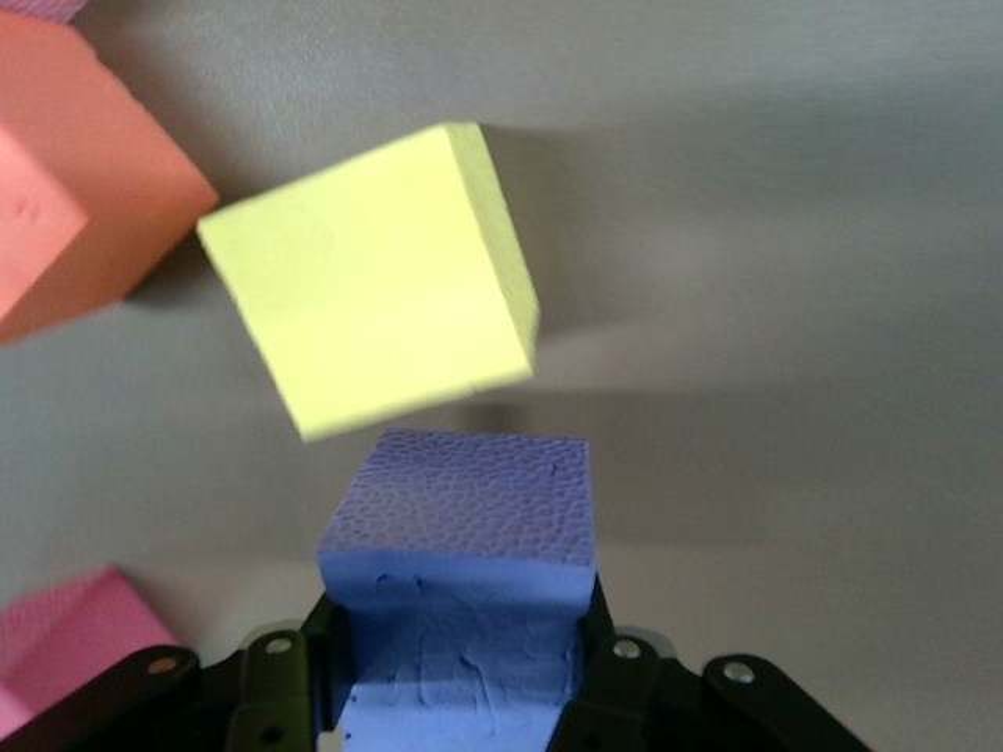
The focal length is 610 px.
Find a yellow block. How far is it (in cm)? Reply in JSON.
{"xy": [373, 273], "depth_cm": 14.2}
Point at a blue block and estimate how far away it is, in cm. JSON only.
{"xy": [458, 549], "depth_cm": 12.1}
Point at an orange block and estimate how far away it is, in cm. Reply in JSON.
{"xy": [102, 195], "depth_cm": 15.0}
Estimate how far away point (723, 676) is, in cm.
10.6
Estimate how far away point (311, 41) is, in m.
0.178
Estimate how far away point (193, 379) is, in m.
0.225
